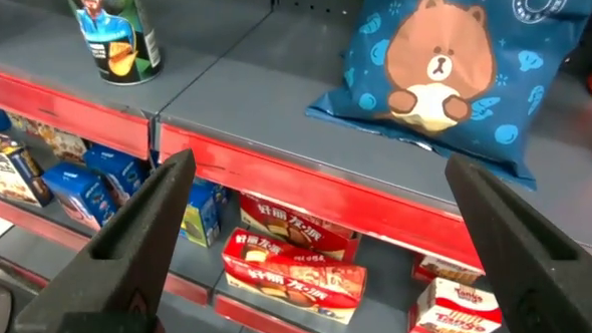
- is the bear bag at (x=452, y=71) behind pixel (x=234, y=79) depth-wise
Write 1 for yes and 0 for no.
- 0
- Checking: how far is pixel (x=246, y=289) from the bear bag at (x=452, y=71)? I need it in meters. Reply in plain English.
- The estimated distance from the bear bag at (x=452, y=71) to pixel (x=246, y=289) is 0.51 m.
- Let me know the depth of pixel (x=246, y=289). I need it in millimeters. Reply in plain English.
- The range from the camera to pixel (x=246, y=289) is 602 mm.
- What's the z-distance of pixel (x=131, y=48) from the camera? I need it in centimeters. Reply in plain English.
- Seen from the camera, pixel (x=131, y=48) lies at a depth of 32 cm.
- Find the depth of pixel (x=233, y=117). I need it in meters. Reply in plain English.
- Looking through the camera, pixel (x=233, y=117) is about 0.32 m away.
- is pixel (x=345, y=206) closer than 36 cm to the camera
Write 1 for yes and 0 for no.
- 1
